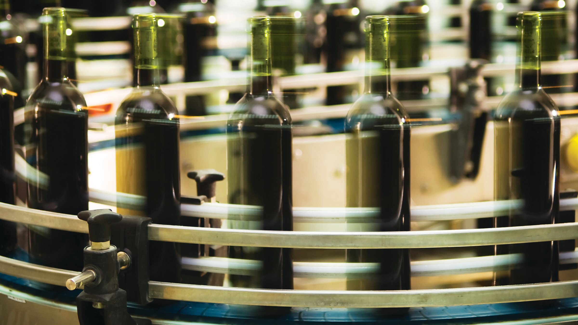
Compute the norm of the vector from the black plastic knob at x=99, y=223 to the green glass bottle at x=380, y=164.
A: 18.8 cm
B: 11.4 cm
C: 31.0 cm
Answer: C: 31.0 cm
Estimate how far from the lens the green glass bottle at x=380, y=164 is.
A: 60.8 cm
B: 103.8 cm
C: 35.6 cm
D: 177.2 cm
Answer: B: 103.8 cm
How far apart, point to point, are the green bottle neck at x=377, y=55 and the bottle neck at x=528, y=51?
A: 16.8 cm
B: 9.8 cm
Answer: A: 16.8 cm
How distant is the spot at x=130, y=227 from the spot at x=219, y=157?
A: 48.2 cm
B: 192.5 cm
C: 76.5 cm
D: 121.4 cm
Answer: A: 48.2 cm
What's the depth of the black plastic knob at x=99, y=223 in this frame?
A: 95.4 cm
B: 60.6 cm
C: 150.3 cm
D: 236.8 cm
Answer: A: 95.4 cm
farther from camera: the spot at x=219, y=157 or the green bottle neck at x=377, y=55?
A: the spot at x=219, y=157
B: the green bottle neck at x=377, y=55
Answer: A: the spot at x=219, y=157
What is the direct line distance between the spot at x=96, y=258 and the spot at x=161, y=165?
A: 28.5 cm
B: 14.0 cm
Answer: B: 14.0 cm
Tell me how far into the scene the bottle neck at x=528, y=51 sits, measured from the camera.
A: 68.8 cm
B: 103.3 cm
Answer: B: 103.3 cm
